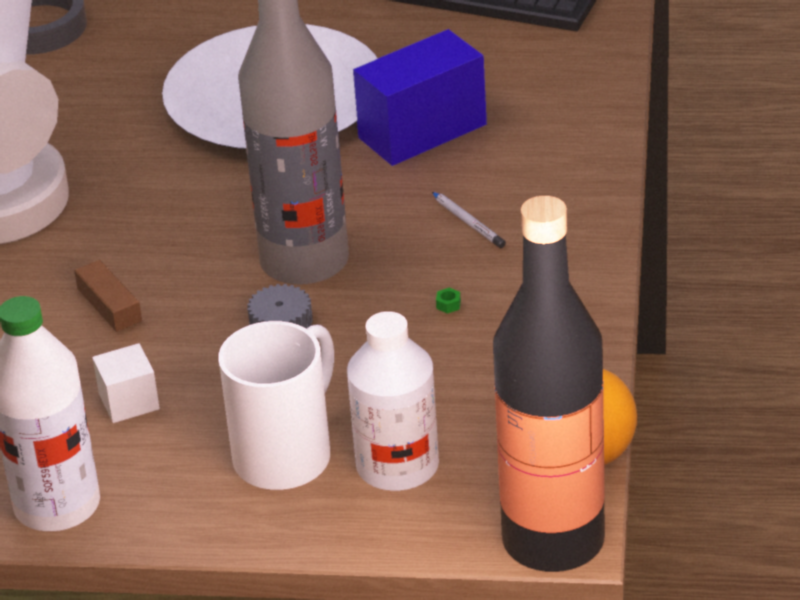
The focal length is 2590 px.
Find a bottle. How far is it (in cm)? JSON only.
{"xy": [393, 407], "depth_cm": 190.7}
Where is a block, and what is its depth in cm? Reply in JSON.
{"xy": [126, 383], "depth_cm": 202.1}
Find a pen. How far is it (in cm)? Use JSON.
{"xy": [470, 220], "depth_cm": 220.5}
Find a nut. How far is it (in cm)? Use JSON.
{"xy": [448, 300], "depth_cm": 213.3}
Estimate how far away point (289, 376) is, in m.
1.99
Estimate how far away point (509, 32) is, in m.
2.44
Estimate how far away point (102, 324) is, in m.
2.14
